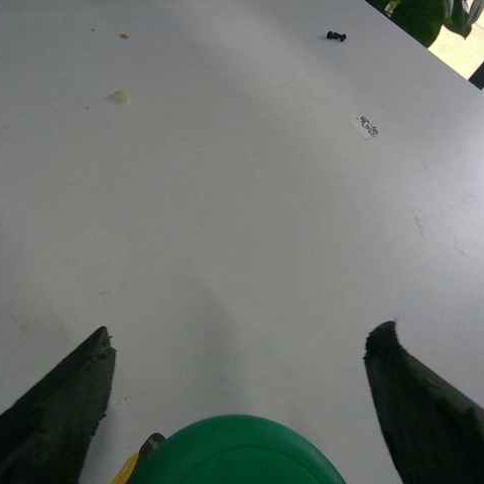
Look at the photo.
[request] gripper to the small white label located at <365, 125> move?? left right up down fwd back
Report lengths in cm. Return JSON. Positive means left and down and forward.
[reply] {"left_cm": -9.6, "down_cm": -0.7, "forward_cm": 19.3}
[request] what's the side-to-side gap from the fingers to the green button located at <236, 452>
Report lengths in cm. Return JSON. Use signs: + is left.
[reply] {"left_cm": 0.2}
